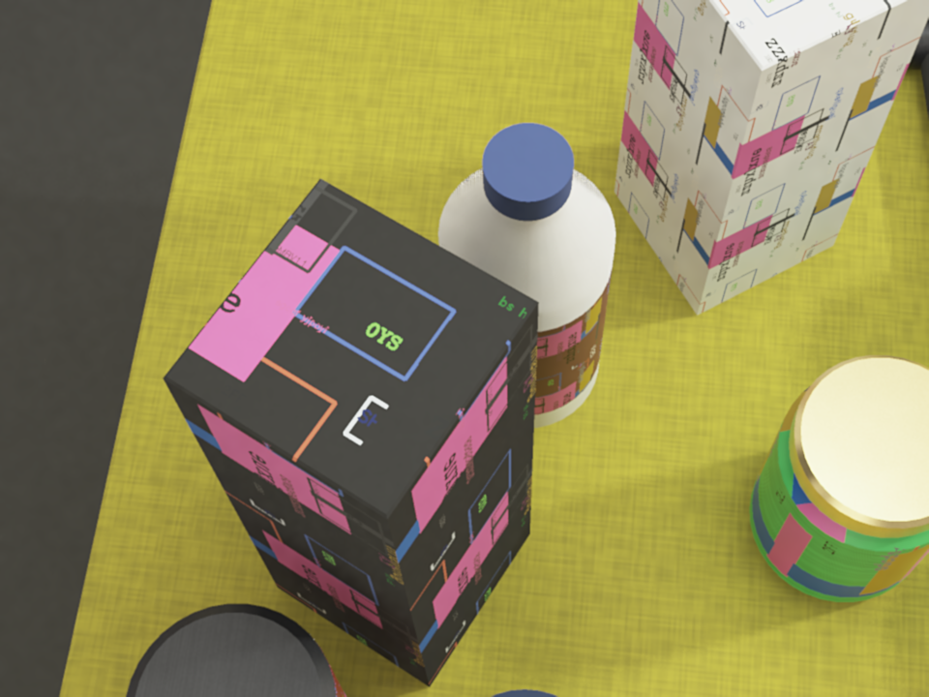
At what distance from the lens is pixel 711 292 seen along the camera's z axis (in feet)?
2.05

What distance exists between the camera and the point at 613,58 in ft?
2.28

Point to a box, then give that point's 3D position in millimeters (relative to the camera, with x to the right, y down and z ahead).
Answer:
(371, 424), at (-25, 20, 392)

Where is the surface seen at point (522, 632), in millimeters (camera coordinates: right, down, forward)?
(23, 112, 586)

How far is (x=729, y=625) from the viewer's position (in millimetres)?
585

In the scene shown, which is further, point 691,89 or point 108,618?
point 108,618

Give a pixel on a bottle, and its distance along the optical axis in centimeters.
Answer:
(541, 252), 50.5 centimeters

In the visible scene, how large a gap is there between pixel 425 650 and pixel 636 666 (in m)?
0.10

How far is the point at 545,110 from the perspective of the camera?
685 millimetres

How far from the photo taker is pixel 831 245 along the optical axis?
0.65 meters

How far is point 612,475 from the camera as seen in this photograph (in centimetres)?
61.2

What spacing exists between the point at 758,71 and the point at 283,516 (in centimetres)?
20.6

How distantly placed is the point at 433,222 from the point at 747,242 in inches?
5.68

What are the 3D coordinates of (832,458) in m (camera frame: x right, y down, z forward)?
(0.126, 0.038, 0.511)

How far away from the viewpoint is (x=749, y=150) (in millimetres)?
521

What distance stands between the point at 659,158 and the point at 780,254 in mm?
74

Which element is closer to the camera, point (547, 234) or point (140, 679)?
point (140, 679)

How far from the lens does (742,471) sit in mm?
611

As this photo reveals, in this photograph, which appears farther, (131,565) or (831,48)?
(131,565)
